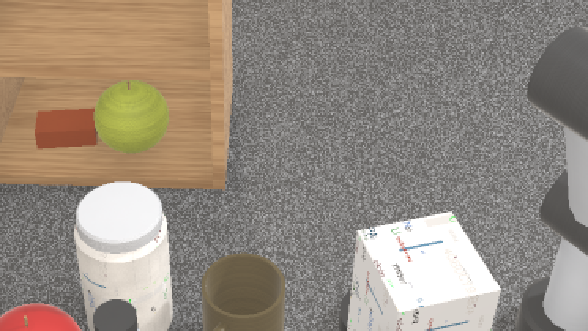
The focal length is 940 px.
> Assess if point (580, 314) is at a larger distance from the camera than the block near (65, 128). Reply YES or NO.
NO.
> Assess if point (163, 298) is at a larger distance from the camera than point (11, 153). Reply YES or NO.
NO.
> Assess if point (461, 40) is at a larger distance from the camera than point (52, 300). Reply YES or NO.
YES.
